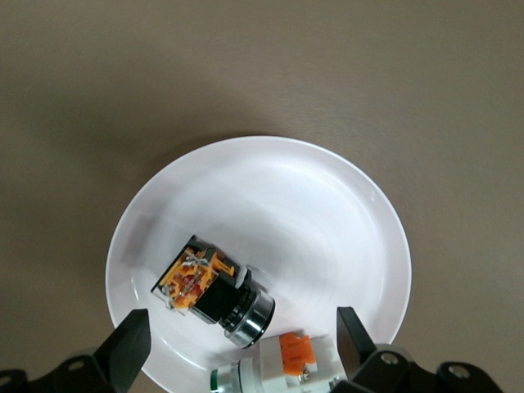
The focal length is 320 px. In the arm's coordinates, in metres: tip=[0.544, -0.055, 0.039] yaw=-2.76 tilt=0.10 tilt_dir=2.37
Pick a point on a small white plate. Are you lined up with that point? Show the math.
Small white plate: at (288, 208)
Where the gripper would land: (243, 296)
Error right in the image ≈ 0.029 m
Error up in the image ≈ 0.045 m
Image right, in the arm's axes = (cos(yaw), sin(yaw)) = (cos(-2.76), sin(-2.76)) = (-0.928, -0.372)
Image up, in the arm's axes = (-sin(yaw), cos(yaw)) = (0.372, -0.928)
Move = error right × image right + error up × image up = 0.029 × (-0.928, -0.372) + 0.045 × (0.372, -0.928) = (-0.010, -0.053) m
Target = tip + move = (0.544, -0.055) + (-0.010, -0.053) = (0.534, -0.108) m
Distance to move = √((-0.010)² + (-0.053)²) = 0.054 m
Lined up (within 0.02 m)? 0.054 ≥ 0.02, so no
